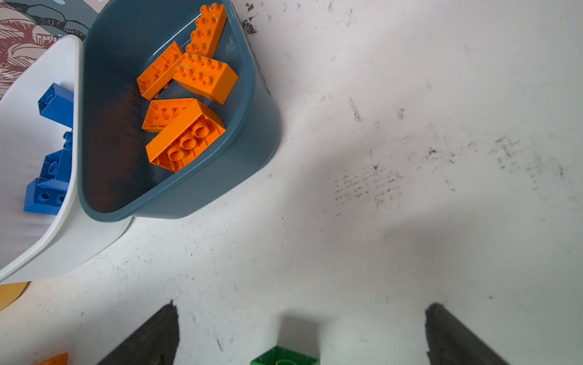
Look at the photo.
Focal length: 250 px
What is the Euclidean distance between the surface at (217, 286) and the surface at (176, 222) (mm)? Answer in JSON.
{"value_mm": 73}
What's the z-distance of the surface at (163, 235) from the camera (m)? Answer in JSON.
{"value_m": 0.240}
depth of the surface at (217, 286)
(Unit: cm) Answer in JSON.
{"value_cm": 20.1}
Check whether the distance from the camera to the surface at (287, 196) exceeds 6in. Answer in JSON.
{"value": true}
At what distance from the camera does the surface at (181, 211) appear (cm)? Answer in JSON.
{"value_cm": 20.8}
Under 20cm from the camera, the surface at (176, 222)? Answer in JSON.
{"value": false}
